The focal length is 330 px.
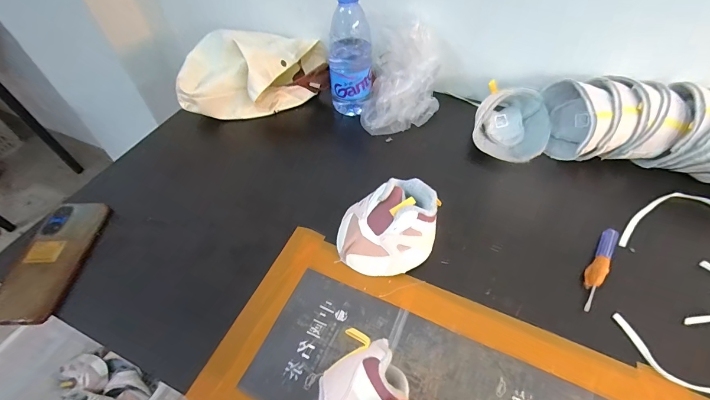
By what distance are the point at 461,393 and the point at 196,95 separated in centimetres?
55.9

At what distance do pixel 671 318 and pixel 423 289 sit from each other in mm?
266

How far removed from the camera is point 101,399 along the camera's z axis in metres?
0.88

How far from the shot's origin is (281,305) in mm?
388

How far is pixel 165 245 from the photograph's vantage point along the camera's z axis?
464 millimetres

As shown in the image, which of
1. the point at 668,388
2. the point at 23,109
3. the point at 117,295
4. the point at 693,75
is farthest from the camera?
the point at 23,109

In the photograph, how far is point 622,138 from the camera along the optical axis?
47.3 cm

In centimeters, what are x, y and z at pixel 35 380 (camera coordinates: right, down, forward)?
(-81.8, 46.0, 85.6)

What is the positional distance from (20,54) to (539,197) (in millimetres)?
1729

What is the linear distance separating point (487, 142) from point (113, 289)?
565 millimetres

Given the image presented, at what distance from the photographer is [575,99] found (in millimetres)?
514

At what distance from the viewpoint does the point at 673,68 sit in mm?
500

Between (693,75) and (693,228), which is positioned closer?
(693,228)

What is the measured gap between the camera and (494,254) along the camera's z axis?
0.42 meters

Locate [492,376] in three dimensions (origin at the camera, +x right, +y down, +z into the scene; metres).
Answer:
(0.136, 0.173, 0.330)

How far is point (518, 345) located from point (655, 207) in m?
0.29

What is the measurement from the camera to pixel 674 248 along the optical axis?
16.37 inches

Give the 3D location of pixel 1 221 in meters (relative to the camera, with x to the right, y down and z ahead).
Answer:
(-1.538, 0.091, 1.457)

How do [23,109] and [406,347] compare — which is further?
[23,109]

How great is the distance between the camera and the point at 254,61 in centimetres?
56.4

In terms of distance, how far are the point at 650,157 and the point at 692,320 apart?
23.5 cm

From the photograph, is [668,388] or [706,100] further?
[706,100]

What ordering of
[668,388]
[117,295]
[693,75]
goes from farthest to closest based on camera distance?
[693,75] → [117,295] → [668,388]
